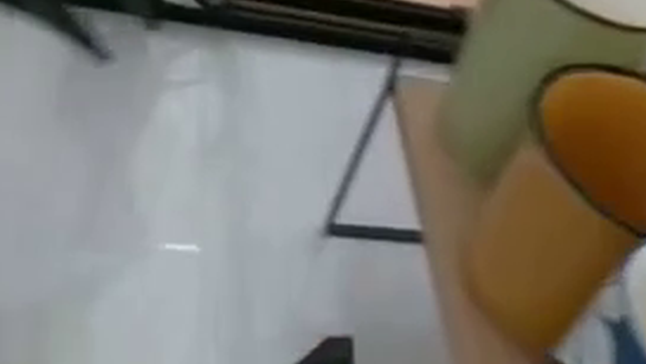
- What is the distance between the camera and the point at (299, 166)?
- Approximately 601 millimetres.
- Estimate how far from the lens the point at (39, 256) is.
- About 485 millimetres from the camera.
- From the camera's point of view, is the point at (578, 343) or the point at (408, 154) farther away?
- I think the point at (408, 154).
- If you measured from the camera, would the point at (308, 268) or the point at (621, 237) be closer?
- The closer one is the point at (621, 237).
